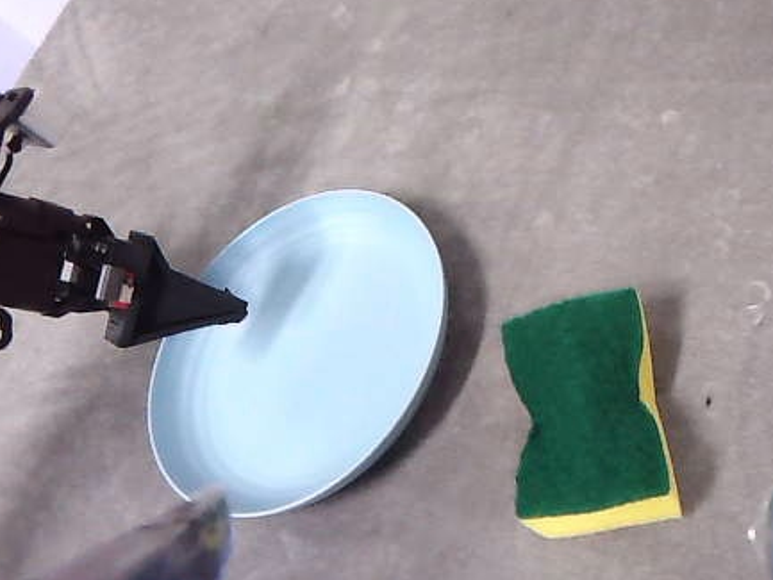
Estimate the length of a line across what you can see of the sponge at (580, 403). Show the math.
True size ≈ 10.5 cm
Opposite edges: (563, 300), (602, 530)
Size in pixels = √((602 - 563)² + (530 - 300)²) = 233 px
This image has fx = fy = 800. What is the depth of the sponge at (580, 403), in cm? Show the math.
Depth = focal length · true size / size in pixels = 800 · 10.5 / 233 = 36.1 cm
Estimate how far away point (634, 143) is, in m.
0.439
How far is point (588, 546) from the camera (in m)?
0.355
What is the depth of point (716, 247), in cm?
38.9
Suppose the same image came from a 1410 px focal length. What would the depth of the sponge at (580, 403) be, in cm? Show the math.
Depth = focal length · true size / size in pixels = 1410 · 10.5 / 233 = 63.5 cm
